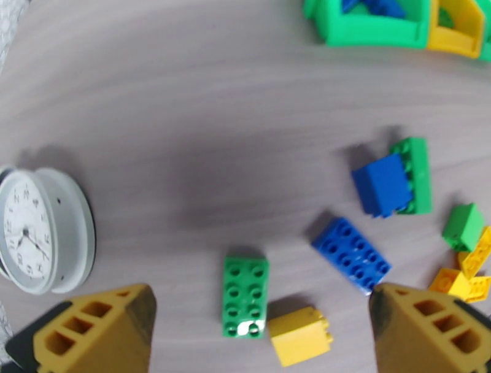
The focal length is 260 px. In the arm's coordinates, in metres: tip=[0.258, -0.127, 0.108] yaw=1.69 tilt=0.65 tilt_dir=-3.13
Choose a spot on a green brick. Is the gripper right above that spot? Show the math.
Green brick: at (246, 296)
Where the gripper would land: (250, 267)
Gap right in the image ≈ -0.004 m
Gap up in the image ≈ -0.022 m
Image right, in the arm's axes = (cos(yaw), sin(yaw)) = (cos(1.69), sin(1.69)) = (-0.119, 0.993)
Image up, in the arm's axes = (-sin(yaw), cos(yaw)) = (-0.993, -0.119)
Move = gap right × image right + gap up × image up = -0.004 × (-0.119, 0.993) + (-0.022) × (-0.993, -0.119) = (0.022, -0.001) m
Goal = tip + move = (0.258, -0.127) + (0.022, -0.001) = (0.280, -0.128) m
Distance to move = √(0.022² + (-0.001)²) = 0.022 m
Lined up (within 0.02 m)? 0.022 ≥ 0.02, so no
